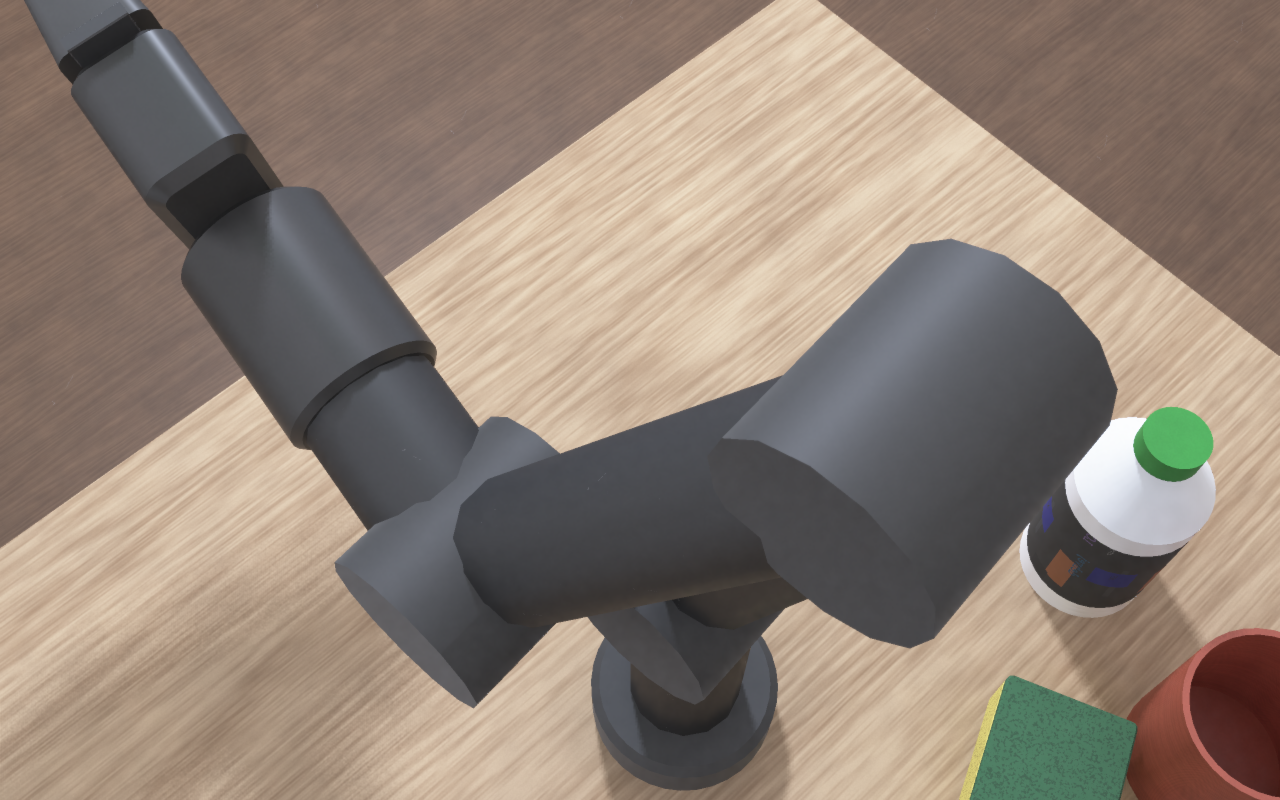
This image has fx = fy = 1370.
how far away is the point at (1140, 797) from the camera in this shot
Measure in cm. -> 65.3
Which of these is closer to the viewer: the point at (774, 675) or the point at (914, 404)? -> point at (914, 404)
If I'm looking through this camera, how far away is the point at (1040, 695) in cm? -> 64.0
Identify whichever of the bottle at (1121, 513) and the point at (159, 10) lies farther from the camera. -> point at (159, 10)
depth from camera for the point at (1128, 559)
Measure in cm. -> 62.8
